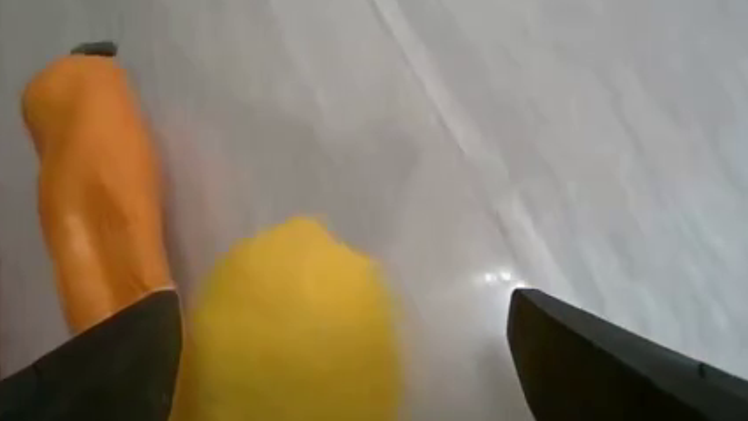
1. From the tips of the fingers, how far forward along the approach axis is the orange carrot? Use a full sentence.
In the gripper's forward direction, the gap from the tips to the orange carrot measures 46 mm.
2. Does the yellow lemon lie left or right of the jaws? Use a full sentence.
Horizontally, the yellow lemon is offset from the gripper to the left.
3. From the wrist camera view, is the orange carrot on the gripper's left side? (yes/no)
Yes.
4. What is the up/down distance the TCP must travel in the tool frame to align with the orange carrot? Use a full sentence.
In the gripper frame, the vertical correction needed to align with the orange carrot is 7 mm up.
